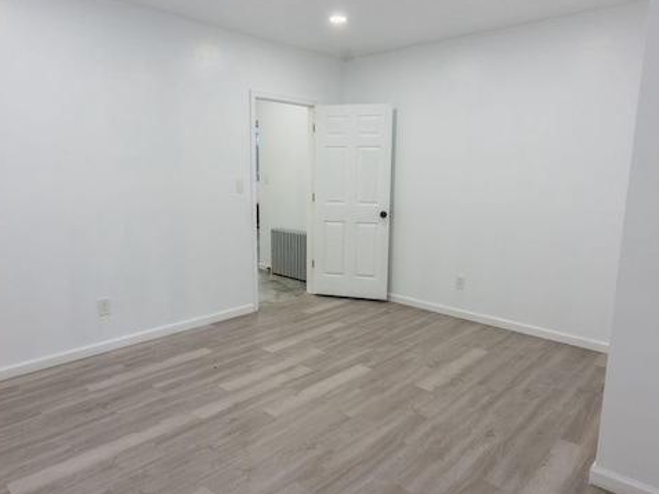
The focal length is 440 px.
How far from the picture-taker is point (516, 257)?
13.4 ft

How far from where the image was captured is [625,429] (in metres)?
2.03

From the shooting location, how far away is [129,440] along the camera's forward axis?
2.35 meters

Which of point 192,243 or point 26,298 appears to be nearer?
point 26,298

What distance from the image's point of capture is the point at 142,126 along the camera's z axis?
3.48 meters

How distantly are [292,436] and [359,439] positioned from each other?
371mm

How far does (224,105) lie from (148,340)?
2.19 meters

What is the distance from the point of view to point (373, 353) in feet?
11.6

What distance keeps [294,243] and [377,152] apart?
175 centimetres

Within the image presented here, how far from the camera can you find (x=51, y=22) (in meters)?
2.94

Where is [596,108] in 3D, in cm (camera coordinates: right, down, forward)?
(211, -110, 352)

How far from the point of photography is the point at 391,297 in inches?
197

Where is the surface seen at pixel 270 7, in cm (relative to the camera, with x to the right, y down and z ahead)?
(-46, -185, 336)

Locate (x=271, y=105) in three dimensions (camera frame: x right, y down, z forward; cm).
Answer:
(-80, -195, 601)

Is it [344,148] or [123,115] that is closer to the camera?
[123,115]

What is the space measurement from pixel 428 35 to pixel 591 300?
275cm

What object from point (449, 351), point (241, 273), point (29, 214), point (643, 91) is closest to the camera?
point (643, 91)

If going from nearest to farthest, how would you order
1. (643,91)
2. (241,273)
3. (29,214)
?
1. (643,91)
2. (29,214)
3. (241,273)

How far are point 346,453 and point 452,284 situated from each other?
2.61 meters

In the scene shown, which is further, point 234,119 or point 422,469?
point 234,119

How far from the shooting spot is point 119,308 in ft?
11.5

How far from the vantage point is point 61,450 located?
225 cm

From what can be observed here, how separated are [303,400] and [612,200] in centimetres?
285
